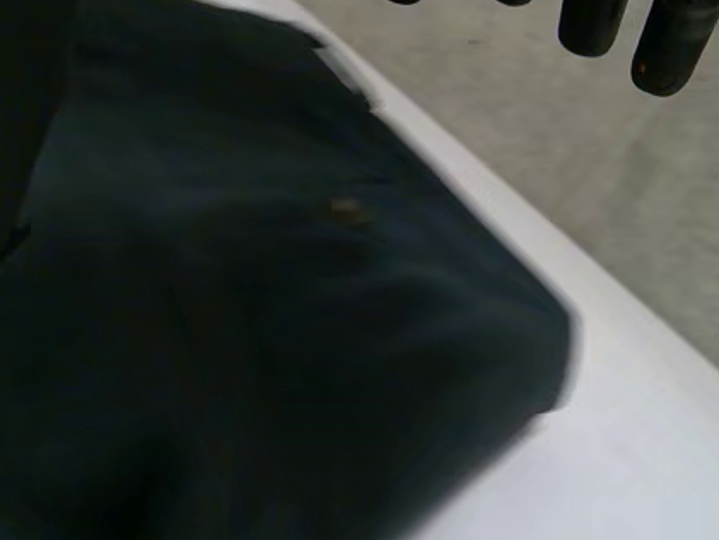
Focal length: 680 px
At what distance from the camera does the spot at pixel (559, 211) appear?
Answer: About 72.5cm
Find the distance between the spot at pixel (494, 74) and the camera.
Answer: About 75.6cm
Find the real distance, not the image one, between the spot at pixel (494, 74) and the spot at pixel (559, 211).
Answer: About 17.4cm
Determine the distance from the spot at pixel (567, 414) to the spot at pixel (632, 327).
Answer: About 25.7cm
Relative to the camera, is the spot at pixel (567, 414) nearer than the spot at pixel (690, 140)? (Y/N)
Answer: Y
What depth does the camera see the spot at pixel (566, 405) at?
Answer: About 36.3cm
